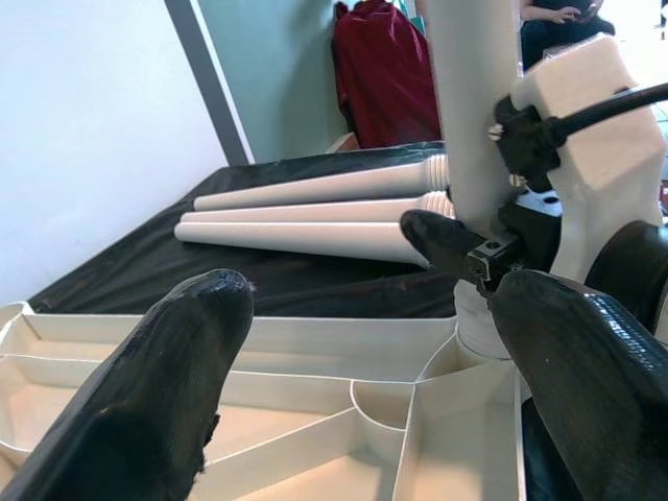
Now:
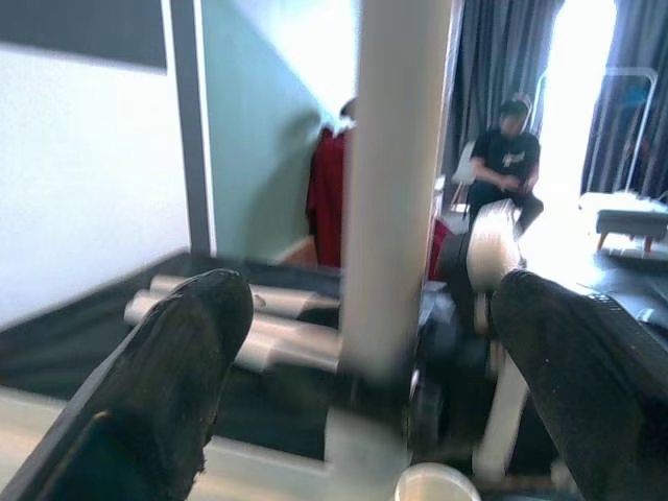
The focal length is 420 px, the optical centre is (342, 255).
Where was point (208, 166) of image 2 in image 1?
[221, 76]
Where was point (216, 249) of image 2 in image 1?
[254, 161]
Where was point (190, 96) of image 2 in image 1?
[180, 3]
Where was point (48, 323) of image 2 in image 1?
[114, 256]
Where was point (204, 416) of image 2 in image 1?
on the gripper
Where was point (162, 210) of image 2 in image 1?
[188, 131]
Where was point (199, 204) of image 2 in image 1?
[224, 117]
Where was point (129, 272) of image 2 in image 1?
[176, 199]
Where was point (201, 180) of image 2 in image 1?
[219, 92]
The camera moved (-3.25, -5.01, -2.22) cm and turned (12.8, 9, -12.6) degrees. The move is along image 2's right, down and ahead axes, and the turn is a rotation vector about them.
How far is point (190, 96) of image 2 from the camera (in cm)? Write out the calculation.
Match in image 1: (180, 3)
Lens distortion: too large to triangulate
Estimated depth ≈ 88.7 cm
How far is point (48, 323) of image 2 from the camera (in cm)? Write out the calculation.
Match in image 1: (114, 256)
Lens distortion: too large to triangulate
Estimated depth ≈ 61.3 cm
